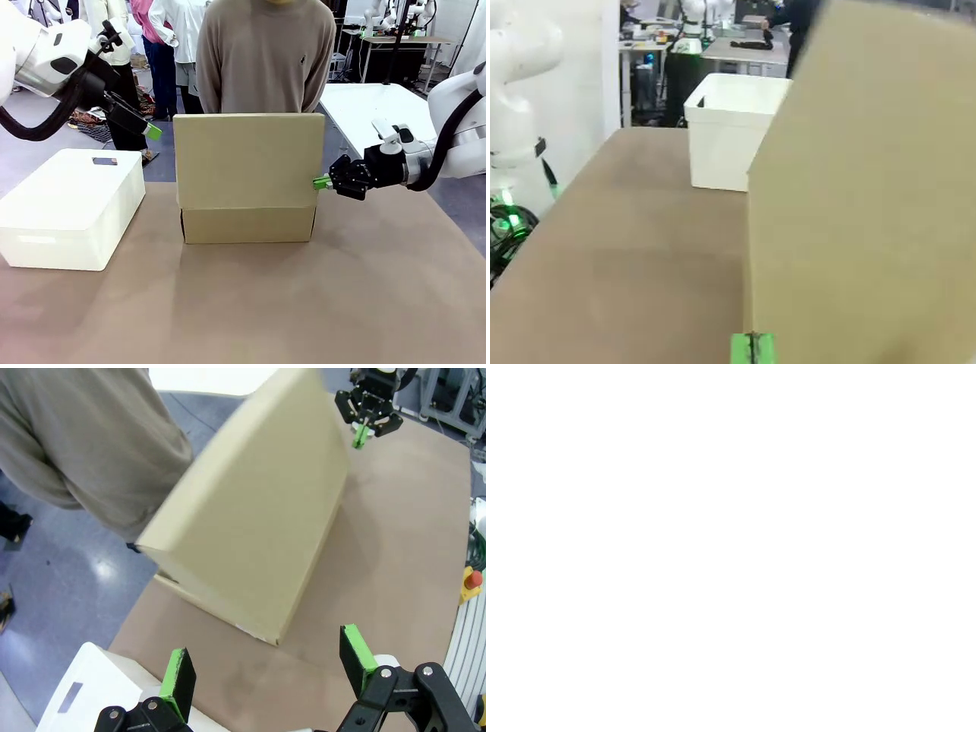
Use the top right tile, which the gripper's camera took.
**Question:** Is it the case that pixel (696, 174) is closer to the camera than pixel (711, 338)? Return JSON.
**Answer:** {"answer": false}

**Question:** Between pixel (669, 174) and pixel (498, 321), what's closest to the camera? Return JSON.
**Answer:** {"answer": "pixel (498, 321)"}

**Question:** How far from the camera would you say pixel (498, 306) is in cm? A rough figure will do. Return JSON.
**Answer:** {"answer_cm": 42}

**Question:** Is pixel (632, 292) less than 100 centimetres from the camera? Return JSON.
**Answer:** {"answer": true}

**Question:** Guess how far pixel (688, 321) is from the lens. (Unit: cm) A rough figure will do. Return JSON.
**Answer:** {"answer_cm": 42}

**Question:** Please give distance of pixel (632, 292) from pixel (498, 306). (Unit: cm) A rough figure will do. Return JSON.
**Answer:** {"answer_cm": 17}

